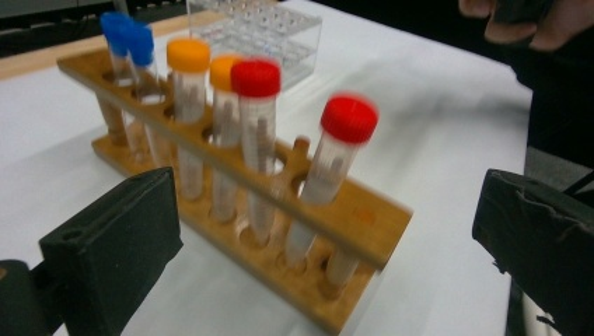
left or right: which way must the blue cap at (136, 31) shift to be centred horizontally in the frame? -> right
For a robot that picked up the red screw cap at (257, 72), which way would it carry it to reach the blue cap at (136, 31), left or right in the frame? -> left
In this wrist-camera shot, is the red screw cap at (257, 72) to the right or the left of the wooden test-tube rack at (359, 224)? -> left
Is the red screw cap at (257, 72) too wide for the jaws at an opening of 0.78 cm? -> Yep
